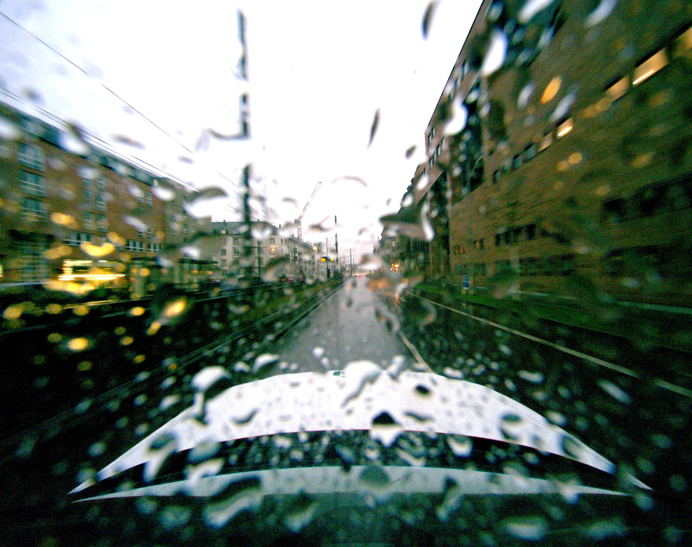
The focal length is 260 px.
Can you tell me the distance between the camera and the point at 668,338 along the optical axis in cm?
562

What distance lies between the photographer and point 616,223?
383 inches

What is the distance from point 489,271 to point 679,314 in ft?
39.4

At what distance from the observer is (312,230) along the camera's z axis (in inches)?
841

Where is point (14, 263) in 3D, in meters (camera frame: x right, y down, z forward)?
(-34.93, -0.90, 26.86)

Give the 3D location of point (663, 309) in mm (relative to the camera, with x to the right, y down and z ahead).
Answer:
(10017, 1186, 8298)

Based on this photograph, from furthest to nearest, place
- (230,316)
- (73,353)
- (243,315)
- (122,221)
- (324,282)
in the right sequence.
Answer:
1. (122,221)
2. (324,282)
3. (243,315)
4. (230,316)
5. (73,353)

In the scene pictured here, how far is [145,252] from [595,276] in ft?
174

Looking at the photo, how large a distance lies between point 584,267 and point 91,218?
49.6m

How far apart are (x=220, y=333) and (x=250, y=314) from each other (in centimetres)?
139

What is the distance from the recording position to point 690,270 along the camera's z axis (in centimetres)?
760

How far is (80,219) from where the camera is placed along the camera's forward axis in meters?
32.1

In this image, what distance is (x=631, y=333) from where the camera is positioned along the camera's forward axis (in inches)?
241

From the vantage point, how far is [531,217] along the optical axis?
1452 cm

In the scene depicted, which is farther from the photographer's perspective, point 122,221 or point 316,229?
point 122,221

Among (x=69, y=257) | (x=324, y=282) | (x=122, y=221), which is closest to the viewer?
(x=324, y=282)

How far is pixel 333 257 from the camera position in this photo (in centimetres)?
3048

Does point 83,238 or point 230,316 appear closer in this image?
point 230,316

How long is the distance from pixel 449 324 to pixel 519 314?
3.76m

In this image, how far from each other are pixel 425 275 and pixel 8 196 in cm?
5051

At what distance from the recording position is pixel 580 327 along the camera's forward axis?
7.13m

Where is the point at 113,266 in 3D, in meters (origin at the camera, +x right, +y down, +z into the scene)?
(-32.88, -0.75, 35.87)

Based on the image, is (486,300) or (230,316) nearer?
(230,316)
